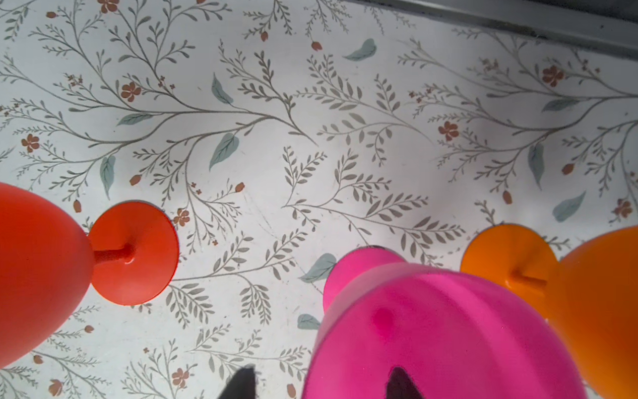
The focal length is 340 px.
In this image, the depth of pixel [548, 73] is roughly 26.8 cm.
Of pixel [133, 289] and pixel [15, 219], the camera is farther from pixel [133, 289].
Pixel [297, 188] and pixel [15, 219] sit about 17.1 cm from each other.
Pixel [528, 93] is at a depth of 26.7 cm.
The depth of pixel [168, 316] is 26.6 cm.
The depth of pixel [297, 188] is 26.9 cm.
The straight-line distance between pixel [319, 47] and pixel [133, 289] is 23.3 cm.
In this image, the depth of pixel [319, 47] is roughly 27.6 cm.
